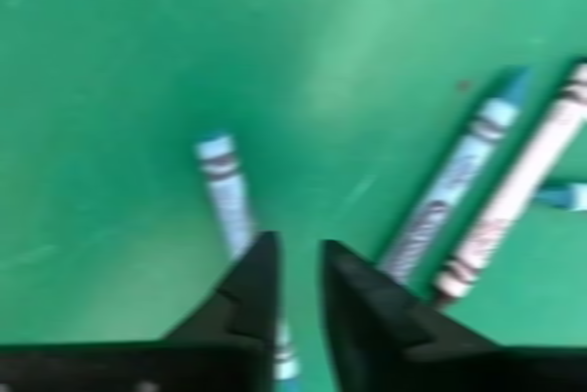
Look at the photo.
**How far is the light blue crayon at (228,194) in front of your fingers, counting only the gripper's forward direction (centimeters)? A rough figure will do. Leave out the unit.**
1

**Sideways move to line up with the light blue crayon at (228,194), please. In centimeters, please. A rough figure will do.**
2 left

